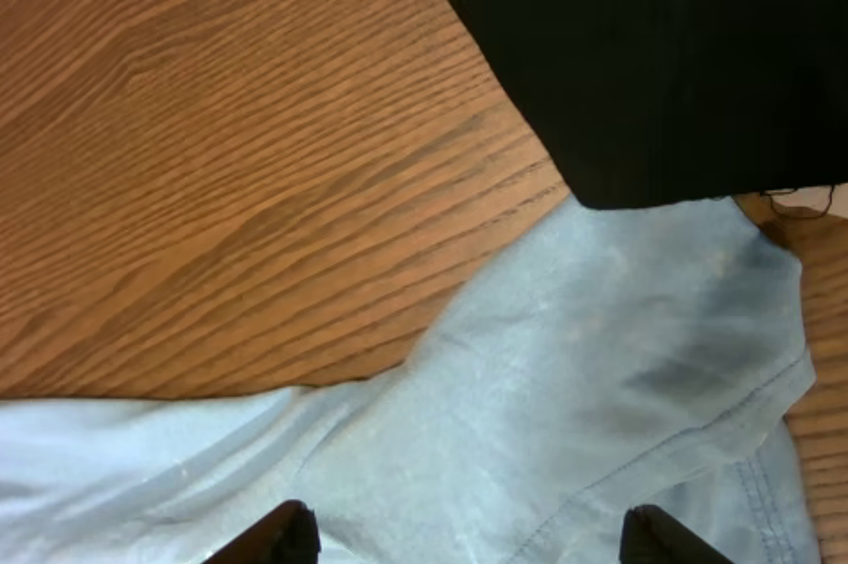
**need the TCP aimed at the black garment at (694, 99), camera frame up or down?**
It's up.

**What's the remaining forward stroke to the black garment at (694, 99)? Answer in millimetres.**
The black garment at (694, 99): 38 millimetres.

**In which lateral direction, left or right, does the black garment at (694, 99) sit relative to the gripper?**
Hmm, right.

